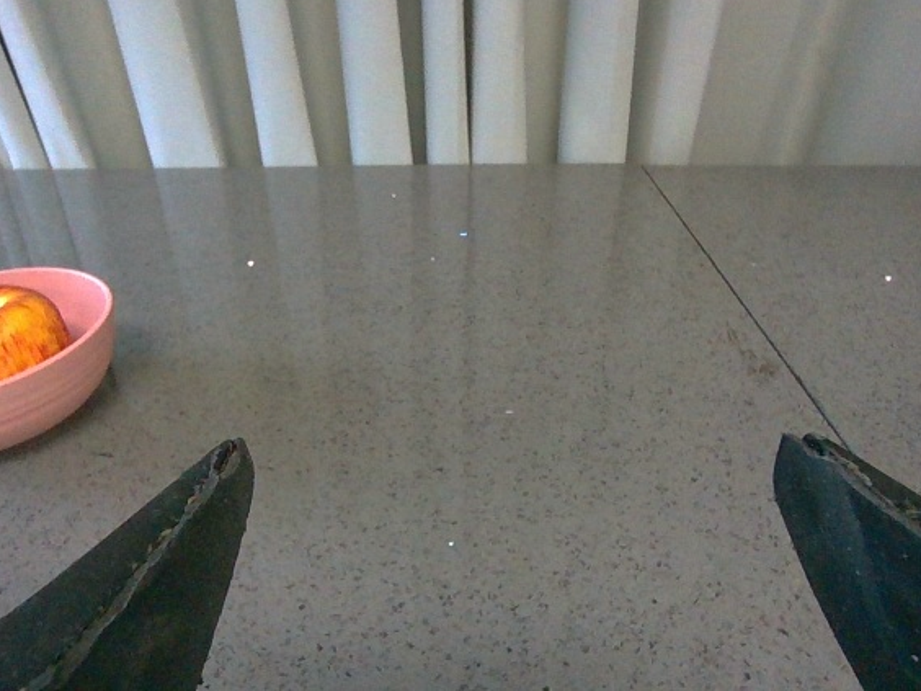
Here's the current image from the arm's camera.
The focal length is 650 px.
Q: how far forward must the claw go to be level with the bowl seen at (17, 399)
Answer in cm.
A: 15.1 cm
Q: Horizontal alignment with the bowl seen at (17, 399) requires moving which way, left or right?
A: left
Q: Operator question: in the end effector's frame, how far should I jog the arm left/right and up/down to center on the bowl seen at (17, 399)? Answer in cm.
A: 19.7 cm left and 10.9 cm down
